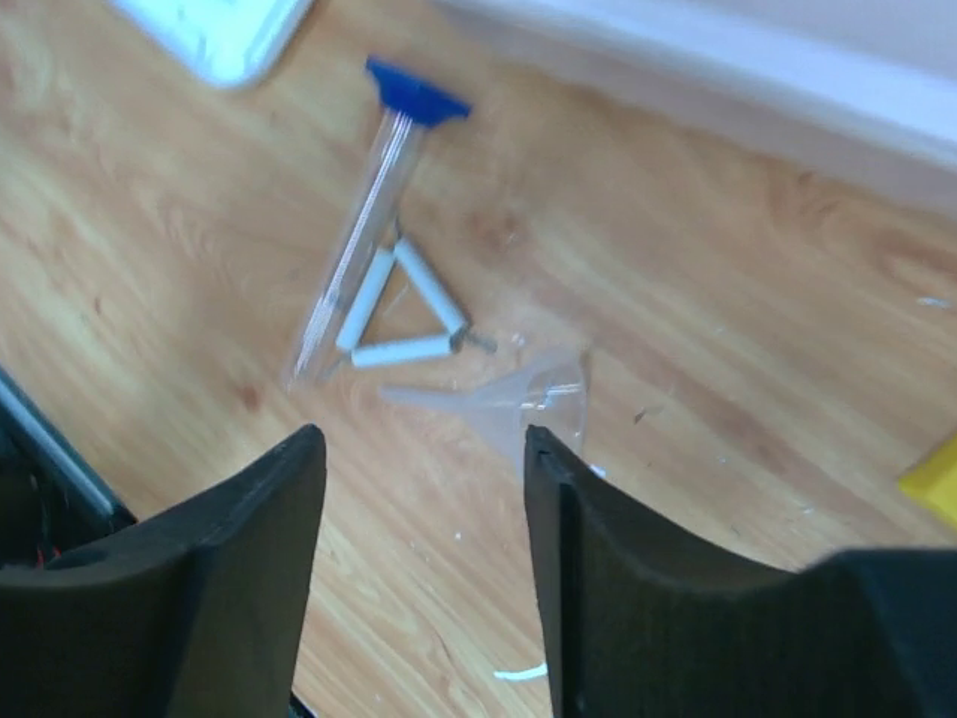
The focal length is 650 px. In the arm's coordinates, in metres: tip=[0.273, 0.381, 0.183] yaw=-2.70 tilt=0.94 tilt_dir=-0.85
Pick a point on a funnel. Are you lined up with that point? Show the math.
Funnel: at (525, 395)
Going straight down, the gripper lands at: (564, 404)
Gap right in the image ~ -0.019 m
Gap up in the image ~ 0.004 m
Image right, in the arm's axes = (cos(yaw), sin(yaw)) = (cos(-2.70), sin(-2.70)) = (-0.904, -0.427)
Image up, in the arm's axes = (-sin(yaw), cos(yaw)) = (0.427, -0.904)
Move = gap right * image right + gap up * image up = -0.019 * (-0.904, -0.427) + 0.004 * (0.427, -0.904) = (0.019, 0.004) m
Target = tip + move = (0.273, 0.381) + (0.019, 0.004) = (0.292, 0.385) m
Distance to move = sqrt(0.019**2 + 0.004**2) = 0.019 m
Lined up (within 0.02 m)? 0.019 < 0.02, so yes
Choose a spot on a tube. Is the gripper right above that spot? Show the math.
Tube: at (358, 247)
Going straight down, the gripper lands at: (564, 404)
Gap right in the image ~ -0.107 m
Gap up in the image ~ 0.080 m
Image right, in the arm's axes = (cos(yaw), sin(yaw)) = (cos(-2.70), sin(-2.70)) = (-0.904, -0.427)
Image up, in the arm's axes = (-sin(yaw), cos(yaw)) = (0.427, -0.904)
Move = gap right * image right + gap up * image up = -0.107 * (-0.904, -0.427) + 0.080 * (0.427, -0.904) = (0.131, -0.027) m
Target = tip + move = (0.273, 0.381) + (0.131, -0.027) = (0.404, 0.354) m
Distance to move = sqrt(0.131**2 + (-0.027)**2) = 0.134 m
Lined up (within 0.02 m)? 0.134 >= 0.02, so no
